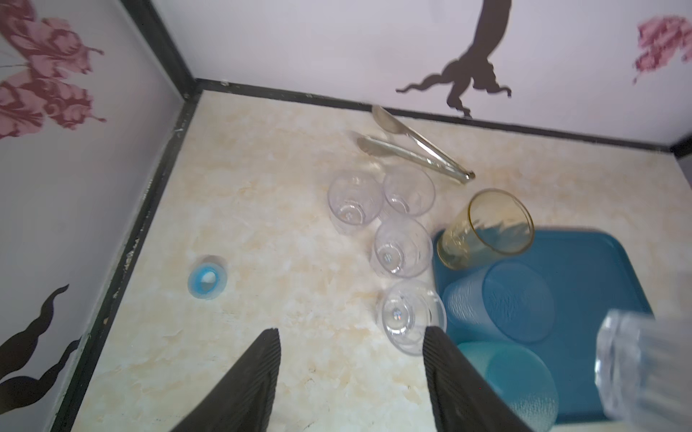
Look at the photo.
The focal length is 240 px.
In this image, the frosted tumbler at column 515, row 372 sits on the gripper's right.
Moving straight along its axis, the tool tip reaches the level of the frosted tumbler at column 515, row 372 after 9.8 centimetres.
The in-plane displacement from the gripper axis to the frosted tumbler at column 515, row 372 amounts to 18.4 centimetres right and 18.7 centimetres down.
